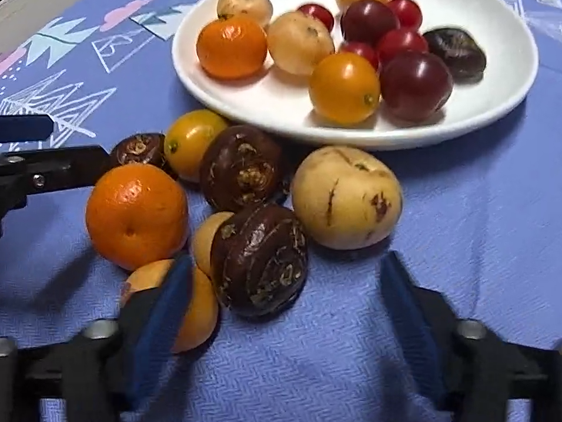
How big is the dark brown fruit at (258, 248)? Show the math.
True size: about 4.1 cm
Edge pixels: (255, 205), (264, 316)
Size in pixels = sqrt((264 - 255)^2 + (316 - 205)^2) = 111 px
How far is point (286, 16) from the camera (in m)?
0.213
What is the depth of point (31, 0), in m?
0.978
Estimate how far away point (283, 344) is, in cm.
12.9
